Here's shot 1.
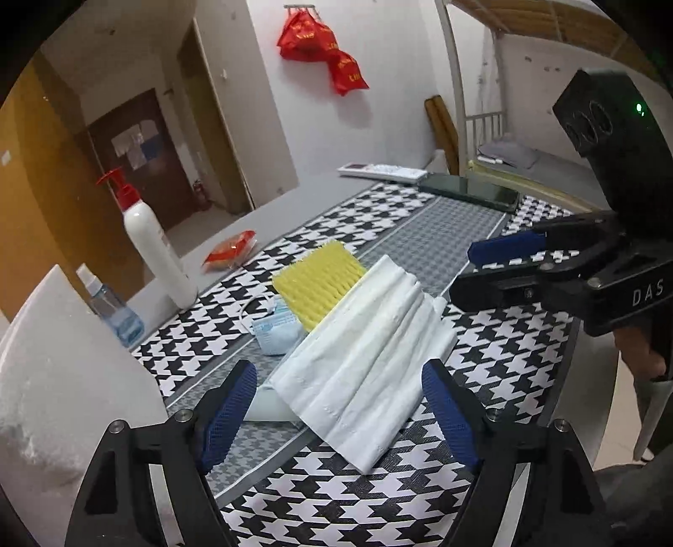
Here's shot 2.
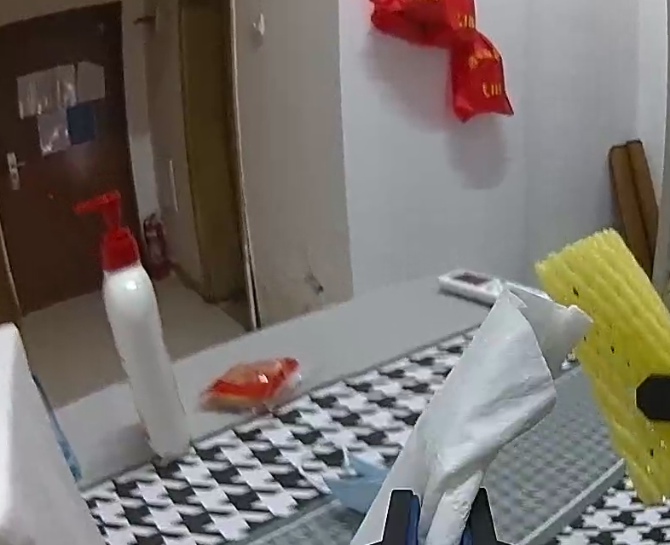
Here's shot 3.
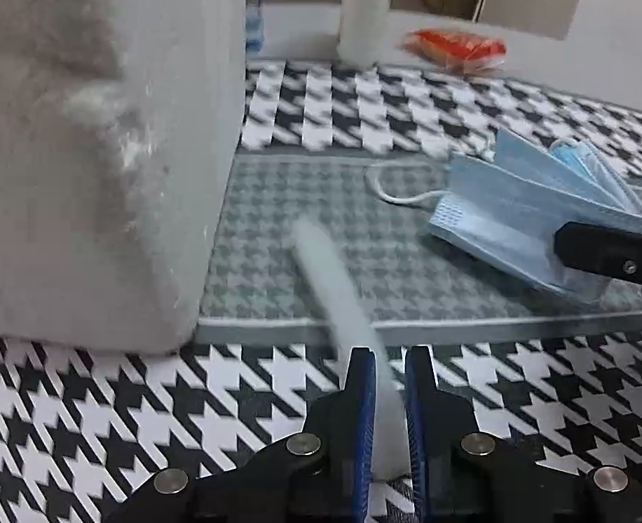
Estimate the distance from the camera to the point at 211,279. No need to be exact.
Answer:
approximately 18cm
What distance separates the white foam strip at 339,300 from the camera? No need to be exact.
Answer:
approximately 17cm
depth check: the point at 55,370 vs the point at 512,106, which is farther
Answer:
the point at 512,106
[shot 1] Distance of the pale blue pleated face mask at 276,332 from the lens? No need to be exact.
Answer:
approximately 21cm
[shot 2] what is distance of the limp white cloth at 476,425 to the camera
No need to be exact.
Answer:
approximately 10cm
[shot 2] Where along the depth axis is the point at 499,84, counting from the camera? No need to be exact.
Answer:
approximately 155cm
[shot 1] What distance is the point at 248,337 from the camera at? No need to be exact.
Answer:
approximately 24cm
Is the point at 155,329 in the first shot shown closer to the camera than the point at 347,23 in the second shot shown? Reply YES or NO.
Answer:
YES
